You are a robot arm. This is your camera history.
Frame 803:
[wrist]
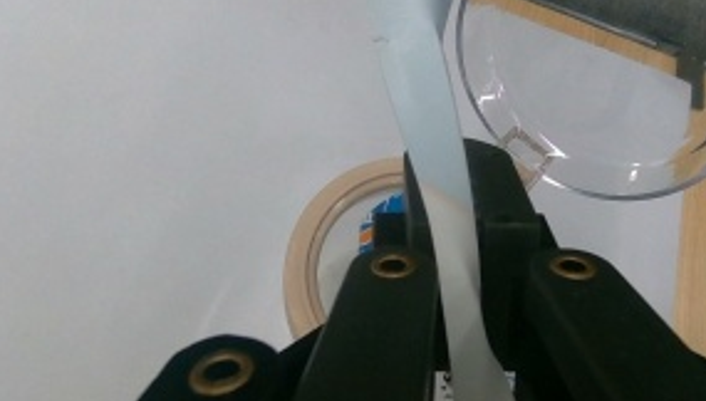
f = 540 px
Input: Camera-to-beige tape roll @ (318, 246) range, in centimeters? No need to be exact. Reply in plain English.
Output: About 16cm.
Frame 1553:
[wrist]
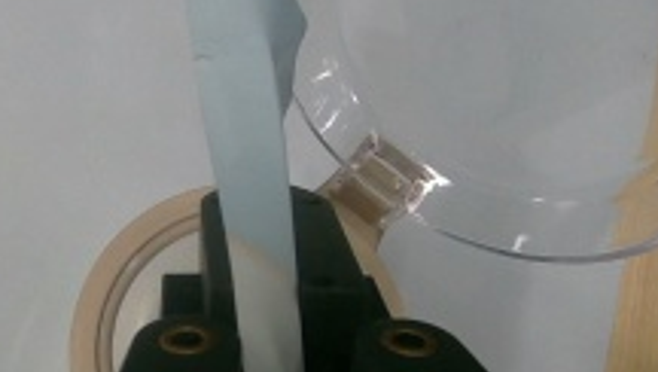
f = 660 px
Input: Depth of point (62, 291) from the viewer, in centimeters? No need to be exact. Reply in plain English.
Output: Close to 23cm.
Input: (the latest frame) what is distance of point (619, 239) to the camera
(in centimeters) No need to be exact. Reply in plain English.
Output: Roughly 12cm from the viewpoint.
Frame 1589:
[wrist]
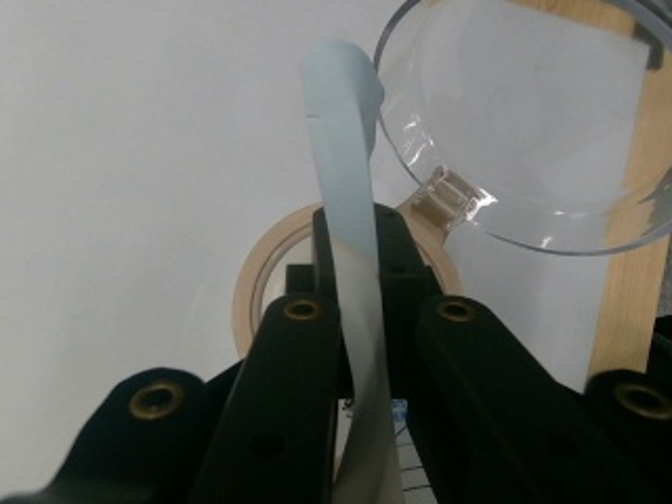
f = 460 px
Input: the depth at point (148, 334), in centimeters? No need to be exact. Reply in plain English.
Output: Approximately 24cm.
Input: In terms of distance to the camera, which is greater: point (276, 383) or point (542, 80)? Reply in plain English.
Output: I think point (542, 80).
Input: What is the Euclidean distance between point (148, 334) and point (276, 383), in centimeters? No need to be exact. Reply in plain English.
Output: They're about 20cm apart.
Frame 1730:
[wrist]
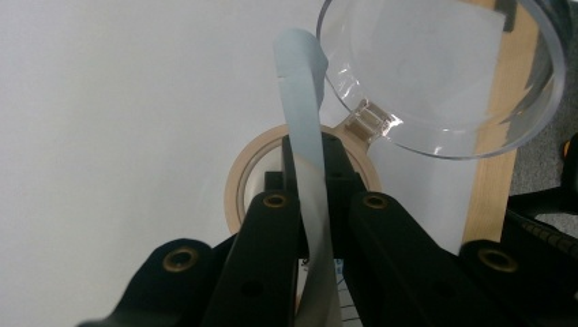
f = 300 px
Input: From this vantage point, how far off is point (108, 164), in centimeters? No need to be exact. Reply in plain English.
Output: Looks like 24cm.
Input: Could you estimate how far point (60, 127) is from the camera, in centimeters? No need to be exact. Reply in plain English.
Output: Approximately 24cm.
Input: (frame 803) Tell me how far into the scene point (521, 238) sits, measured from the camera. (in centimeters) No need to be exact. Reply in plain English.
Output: Point (521, 238) sits about 8cm away.
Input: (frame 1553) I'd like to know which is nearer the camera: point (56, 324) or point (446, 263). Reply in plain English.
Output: Point (56, 324), it seems.
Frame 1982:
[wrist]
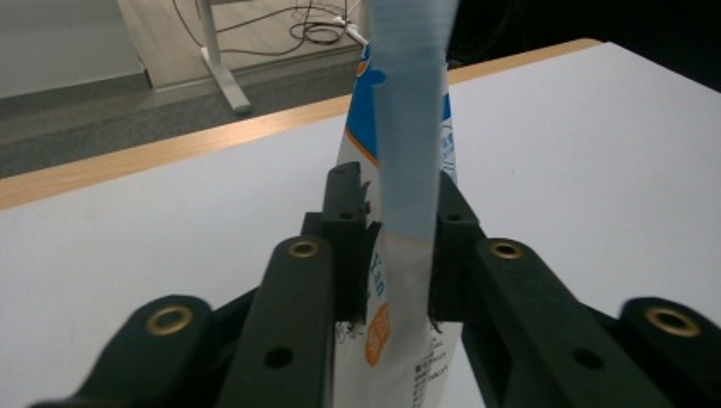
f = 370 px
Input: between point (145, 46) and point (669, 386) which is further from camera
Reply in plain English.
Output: Point (145, 46) is further.
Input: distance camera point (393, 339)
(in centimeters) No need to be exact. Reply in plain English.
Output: Around 9cm.
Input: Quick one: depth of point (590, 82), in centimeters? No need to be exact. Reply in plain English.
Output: The depth is 44cm.
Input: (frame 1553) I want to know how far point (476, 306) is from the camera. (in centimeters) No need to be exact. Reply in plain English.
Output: I'd say 26cm.
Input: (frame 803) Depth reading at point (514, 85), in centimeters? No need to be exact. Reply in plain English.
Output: I'd estimate 16cm.
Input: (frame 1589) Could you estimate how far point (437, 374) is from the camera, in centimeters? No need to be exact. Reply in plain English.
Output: Close to 7cm.
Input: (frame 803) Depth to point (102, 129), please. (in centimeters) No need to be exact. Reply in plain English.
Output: 28cm or so.
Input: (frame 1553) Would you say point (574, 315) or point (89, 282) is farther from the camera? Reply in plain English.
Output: Point (574, 315) lies farther out.
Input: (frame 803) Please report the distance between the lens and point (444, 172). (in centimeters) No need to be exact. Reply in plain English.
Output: Roughly 9cm.
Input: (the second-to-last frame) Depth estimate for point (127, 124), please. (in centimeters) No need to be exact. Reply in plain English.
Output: Looks like 24cm.
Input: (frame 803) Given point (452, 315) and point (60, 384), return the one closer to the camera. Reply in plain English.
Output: Point (452, 315) is closest.
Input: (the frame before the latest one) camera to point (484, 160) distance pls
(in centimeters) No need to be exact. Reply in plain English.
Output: Roughly 26cm.
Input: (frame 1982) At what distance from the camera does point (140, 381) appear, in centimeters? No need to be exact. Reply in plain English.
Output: Roughly 5cm.
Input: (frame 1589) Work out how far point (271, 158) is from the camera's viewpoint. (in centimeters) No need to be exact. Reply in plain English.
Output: Around 26cm.
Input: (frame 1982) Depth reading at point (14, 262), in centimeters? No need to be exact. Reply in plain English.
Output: I'd say 21cm.
